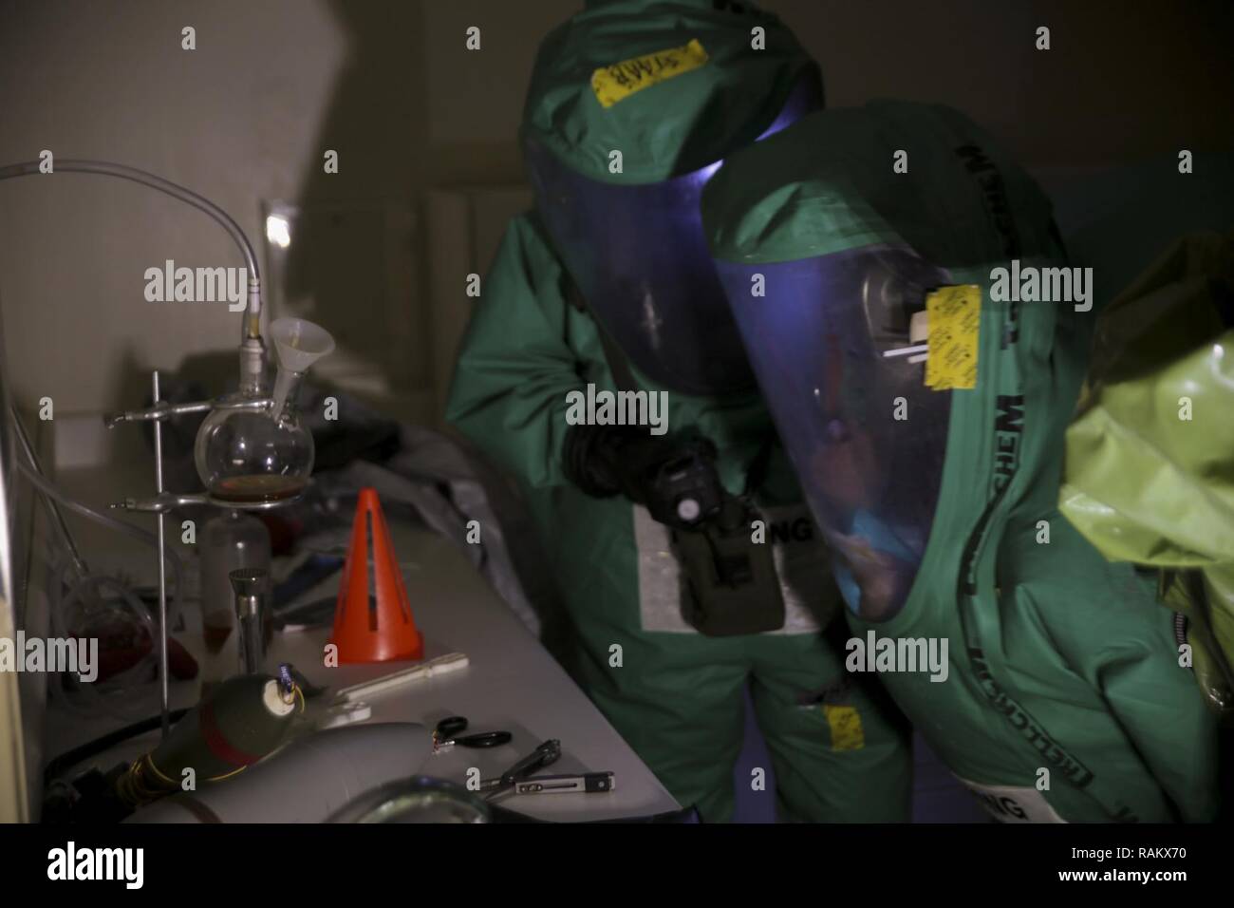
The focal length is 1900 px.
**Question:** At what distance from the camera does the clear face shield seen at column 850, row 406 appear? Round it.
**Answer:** 210 centimetres

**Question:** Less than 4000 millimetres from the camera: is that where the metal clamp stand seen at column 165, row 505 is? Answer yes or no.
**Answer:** Yes

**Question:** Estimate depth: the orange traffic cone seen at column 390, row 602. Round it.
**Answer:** 221 centimetres

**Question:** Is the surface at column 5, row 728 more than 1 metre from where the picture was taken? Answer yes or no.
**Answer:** Yes

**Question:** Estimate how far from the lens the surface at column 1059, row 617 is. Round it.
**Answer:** 198 centimetres

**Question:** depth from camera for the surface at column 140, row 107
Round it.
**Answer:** 329 centimetres

